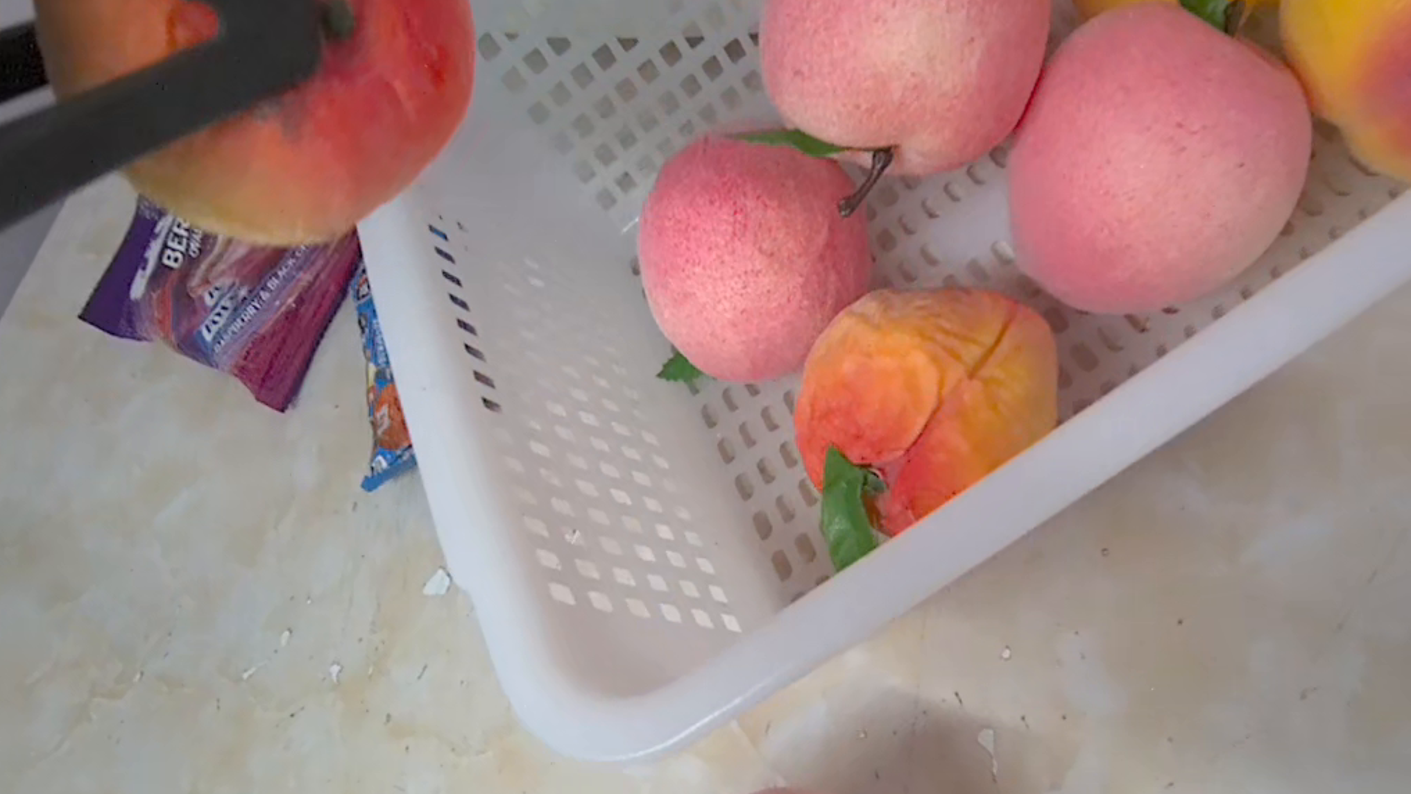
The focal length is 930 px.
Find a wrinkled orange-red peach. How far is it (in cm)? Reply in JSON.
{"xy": [278, 179], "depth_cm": 17.4}
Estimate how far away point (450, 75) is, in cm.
18.6
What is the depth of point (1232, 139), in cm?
22.7
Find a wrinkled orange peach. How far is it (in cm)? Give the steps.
Pixel: (934, 369)
Edges: (803, 468), (1034, 311)
Size in the image = √((1034 − 803)² + (468 − 311)²) = 279 px
Real size ≈ 7.6 cm
Depth = focal length × real size ÷ size in the image = 930 × 7.6 ÷ 279 = 25.3 cm
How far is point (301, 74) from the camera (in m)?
0.161
